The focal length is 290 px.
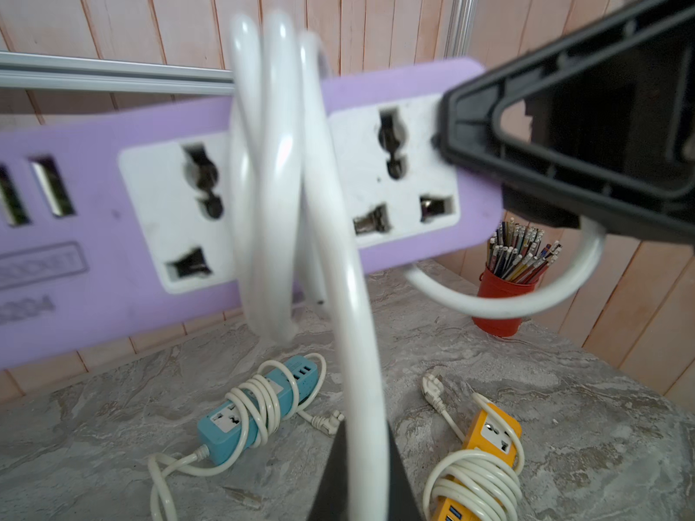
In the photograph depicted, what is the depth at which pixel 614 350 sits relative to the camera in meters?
0.529

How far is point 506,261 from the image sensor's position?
474 millimetres

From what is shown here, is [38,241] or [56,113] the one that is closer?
[38,241]

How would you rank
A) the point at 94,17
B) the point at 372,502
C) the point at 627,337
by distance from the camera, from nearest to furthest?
1. the point at 372,502
2. the point at 94,17
3. the point at 627,337

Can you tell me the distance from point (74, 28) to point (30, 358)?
1.445 feet

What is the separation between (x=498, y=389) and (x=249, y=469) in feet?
1.203

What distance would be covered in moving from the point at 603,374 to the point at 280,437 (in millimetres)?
535

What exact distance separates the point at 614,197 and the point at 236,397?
1.270 feet

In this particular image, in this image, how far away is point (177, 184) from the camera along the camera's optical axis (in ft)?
0.235

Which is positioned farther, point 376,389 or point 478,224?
point 478,224

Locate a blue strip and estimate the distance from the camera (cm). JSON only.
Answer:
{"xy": [256, 410], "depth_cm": 34.3}

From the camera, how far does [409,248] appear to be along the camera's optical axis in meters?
0.078

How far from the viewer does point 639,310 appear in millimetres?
488

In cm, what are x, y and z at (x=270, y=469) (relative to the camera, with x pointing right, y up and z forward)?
(-9.0, -23.4, 35.1)

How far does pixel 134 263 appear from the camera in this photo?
0.074m

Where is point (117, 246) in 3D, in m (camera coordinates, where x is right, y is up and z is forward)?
(-0.054, 0.003, 0.073)

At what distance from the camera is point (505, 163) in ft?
0.233

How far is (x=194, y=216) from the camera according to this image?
7.3 cm
